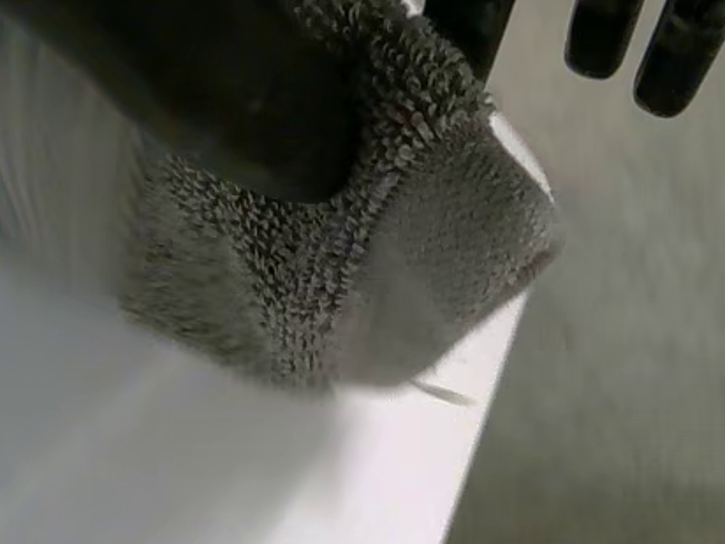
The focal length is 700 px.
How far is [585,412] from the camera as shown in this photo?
738mm

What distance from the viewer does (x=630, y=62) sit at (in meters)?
0.575

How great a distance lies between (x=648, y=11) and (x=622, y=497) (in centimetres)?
51.6

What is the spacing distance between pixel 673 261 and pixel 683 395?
0.487ft

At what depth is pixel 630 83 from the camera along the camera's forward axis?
0.583m

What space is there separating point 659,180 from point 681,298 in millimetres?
119

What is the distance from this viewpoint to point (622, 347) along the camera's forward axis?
2.262 ft

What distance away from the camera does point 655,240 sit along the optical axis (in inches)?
24.87

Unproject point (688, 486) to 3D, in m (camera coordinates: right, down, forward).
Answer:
(0.350, 0.230, 0.728)

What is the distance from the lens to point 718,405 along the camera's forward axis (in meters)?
0.676

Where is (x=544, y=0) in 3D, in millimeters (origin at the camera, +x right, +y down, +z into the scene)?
(156, -232, 581)

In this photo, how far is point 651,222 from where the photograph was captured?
62.6 cm

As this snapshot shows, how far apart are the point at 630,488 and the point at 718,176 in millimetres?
364

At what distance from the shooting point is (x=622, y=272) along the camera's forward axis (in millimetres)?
656

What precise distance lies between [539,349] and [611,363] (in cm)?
7.4

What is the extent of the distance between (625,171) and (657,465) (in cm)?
32.9

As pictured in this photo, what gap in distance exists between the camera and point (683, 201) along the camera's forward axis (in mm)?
608

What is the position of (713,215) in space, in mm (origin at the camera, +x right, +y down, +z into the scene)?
(313, -50, 603)
